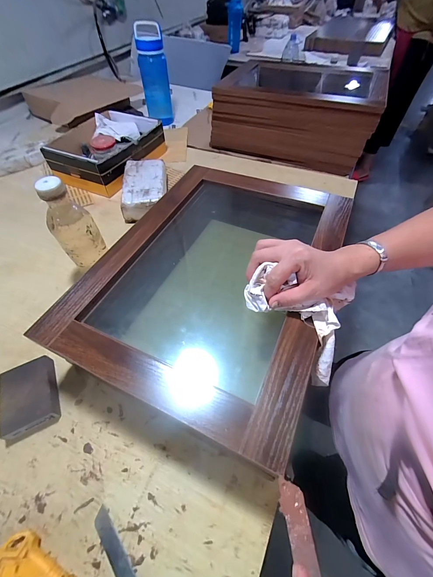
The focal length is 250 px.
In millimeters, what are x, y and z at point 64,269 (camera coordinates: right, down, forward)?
(-333, -42, 549)

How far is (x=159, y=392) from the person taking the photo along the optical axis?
0.925 feet

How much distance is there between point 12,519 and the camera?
1.015ft

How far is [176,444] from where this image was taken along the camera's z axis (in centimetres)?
35.4

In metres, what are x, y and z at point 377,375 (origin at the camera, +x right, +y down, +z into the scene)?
(0.208, 0.112, 0.323)

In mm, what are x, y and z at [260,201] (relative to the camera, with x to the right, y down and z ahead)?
(92, -180, 521)

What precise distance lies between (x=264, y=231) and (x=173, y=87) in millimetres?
1255

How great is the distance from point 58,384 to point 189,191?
421mm

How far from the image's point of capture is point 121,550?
0.958ft

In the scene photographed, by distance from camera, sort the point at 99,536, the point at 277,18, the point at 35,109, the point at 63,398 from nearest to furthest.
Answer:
1. the point at 99,536
2. the point at 63,398
3. the point at 35,109
4. the point at 277,18

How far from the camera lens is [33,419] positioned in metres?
0.356

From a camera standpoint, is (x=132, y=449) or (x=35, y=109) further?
(x=35, y=109)

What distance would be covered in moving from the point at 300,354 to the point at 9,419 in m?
0.416

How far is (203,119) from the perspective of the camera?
105.9cm

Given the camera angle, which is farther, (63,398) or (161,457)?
(63,398)

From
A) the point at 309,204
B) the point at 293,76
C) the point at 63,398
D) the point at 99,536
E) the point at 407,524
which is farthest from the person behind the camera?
the point at 293,76

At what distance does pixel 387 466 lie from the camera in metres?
0.273

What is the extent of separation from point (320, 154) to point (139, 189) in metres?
0.557

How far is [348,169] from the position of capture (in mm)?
762

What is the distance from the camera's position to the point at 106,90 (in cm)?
112.6

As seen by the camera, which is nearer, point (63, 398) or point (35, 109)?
point (63, 398)

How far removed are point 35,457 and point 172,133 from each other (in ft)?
3.474

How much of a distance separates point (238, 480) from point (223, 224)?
0.483m
